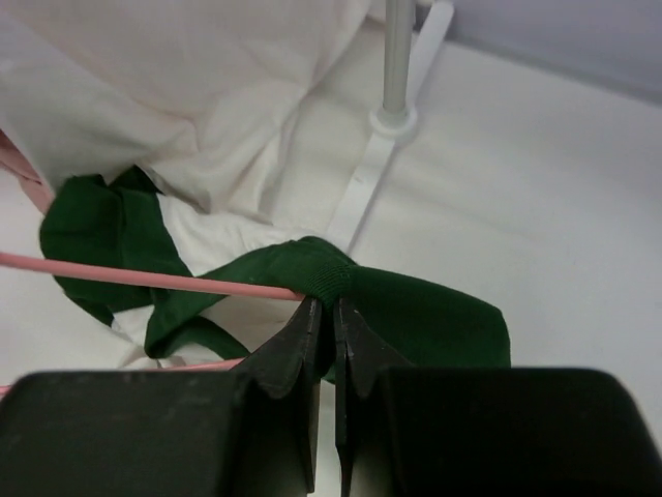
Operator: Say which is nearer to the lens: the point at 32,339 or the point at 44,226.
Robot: the point at 44,226
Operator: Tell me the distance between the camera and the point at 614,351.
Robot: The camera is 402mm from the point at 614,351.
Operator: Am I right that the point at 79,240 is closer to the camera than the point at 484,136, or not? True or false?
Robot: True.
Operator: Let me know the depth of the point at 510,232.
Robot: I'd say 444mm.
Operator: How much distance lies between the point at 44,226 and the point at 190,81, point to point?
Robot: It comes to 197mm.
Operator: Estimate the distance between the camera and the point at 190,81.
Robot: 412mm.
